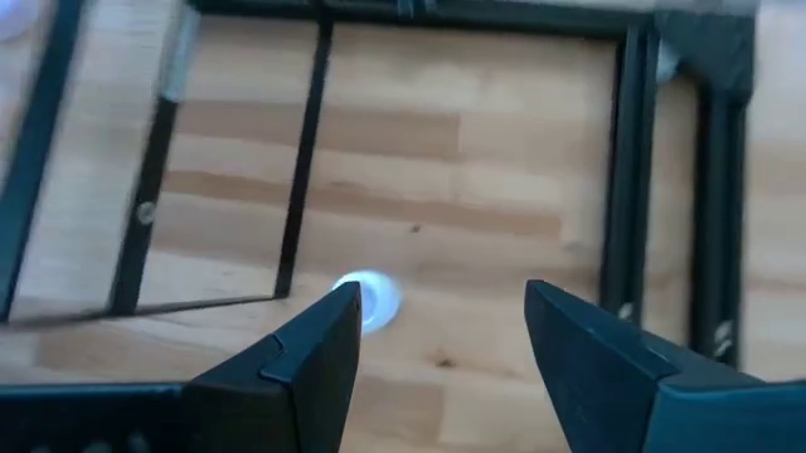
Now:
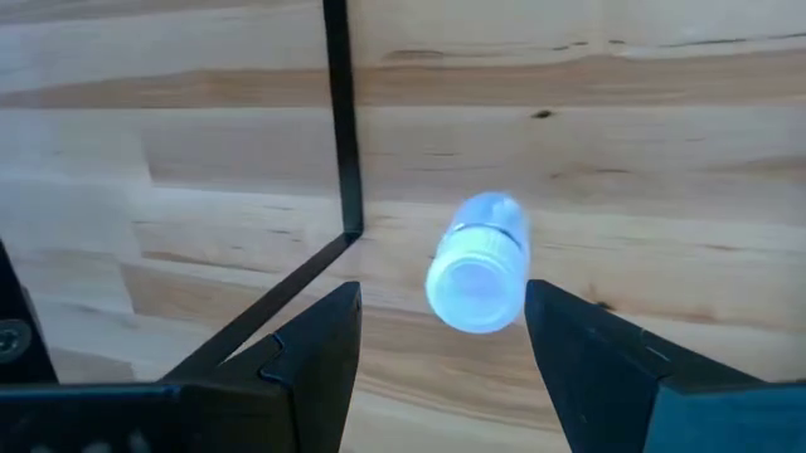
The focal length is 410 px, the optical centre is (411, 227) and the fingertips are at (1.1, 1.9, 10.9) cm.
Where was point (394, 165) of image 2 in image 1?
[320, 251]
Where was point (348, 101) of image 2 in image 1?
[299, 205]
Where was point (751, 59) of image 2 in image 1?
[527, 215]
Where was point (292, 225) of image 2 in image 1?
[228, 286]
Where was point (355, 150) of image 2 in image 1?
[297, 237]
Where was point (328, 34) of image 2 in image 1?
[298, 160]
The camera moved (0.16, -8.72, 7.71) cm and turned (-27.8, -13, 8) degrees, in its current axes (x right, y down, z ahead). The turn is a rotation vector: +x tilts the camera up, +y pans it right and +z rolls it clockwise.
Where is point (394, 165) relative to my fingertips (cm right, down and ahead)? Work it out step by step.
In image 1: (320, 251)
Lens distortion: small
Without the rotation = (320, 251) rotated by (27.8, 13, -8) degrees = (402, 50)
Shift in y = 50 - 165 = -115 px
Pixels from centre = 50 - 227 = -177 px
Depth = (focal length * move down - pixels from centre * move ahead) / shift = (410 * (-8.72) - (-177) * 7.71) / (-115) = (-3575.2 - (-1364.67)) / (-115) = -2210.53 / (-115) = 19.2 cm
Right of the camera = (x - centre x) * depth / focal length = (394 - 411) * 19.2 / 410 = -0.8 cm
Down from the camera = (y - centre y) * depth / focal length = (165 - 227) * 19.2 / 410 = -2.9 cm
Offset = (right, down, depth) - fingertips = (-0.8, -2.9, 19.2) - (1.1, 1.9, 10.9) = (-1.9, -4.8, 8.3) cm
Would the fingertips close on that exact spot? no
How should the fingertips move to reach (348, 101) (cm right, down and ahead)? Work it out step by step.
In image 1: (299, 205)
Lens distortion: small
Without the rotation = (299, 205) rotated by (27.8, 13, -8) degrees = (370, 0)
Shift in y = 0 - 101 = -101 px
Pixels from centre = 0 - 227 = -227 px
Depth = (focal length * move down - pixels from centre * move ahead) / shift = (410 * (-8.72) - (-227) * 7.71) / (-101) = (-3575.2 - (-1750.17)) / (-101) = -1825.03 / (-101) = 18.1 cm
Right of the camera = (x - centre x) * depth / focal length = (348 - 411) * 18.1 / 410 = -2.8 cm
Down from the camera = (y - centre y) * depth / focal length = (101 - 227) * 18.1 / 410 = -5.6 cm
Offset = (right, down, depth) - fingertips = (-2.8, -5.6, 18.1) - (1.1, 1.9, 10.9) = (-3.9, -7.5, 7.2) cm
Would the fingertips close on that exact spot? no
